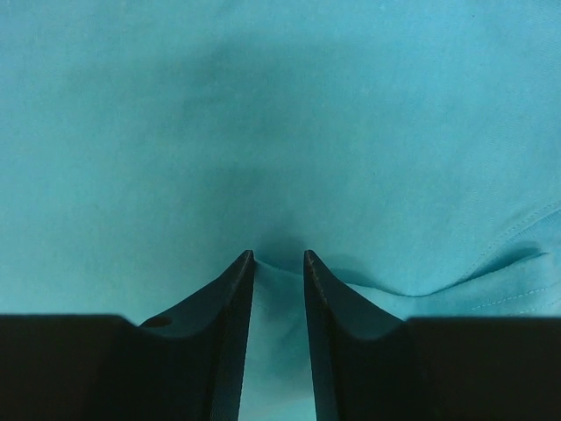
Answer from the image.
(1) My fingers vs the cloth near (380, 136): how far apart, left to right?
1: left by 4 centimetres 2: right by 4 centimetres
Solution: 2
(2) If the hand keeps moving straight where it points, how far until the fingertips are level with the cloth near (380, 136)?
1: 1 centimetre 2: 3 centimetres
Solution: 2
